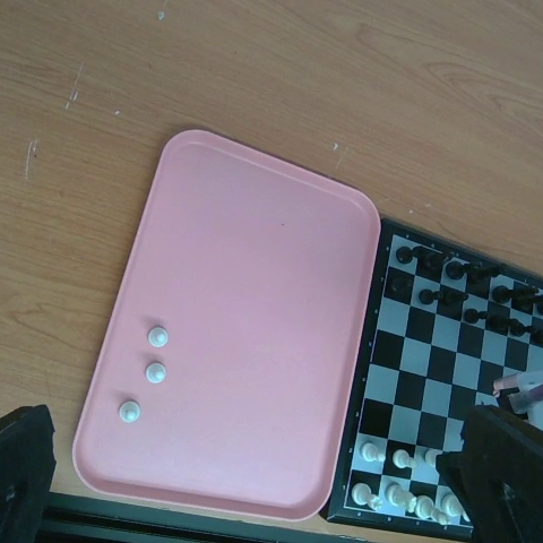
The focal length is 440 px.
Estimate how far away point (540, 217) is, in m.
0.527
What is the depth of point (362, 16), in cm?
48.5
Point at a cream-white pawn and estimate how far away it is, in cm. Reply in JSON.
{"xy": [401, 498], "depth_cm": 38.6}
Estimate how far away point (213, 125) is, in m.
0.408
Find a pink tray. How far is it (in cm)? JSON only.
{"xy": [252, 259], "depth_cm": 39.8}
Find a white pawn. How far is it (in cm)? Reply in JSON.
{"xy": [363, 497], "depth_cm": 38.2}
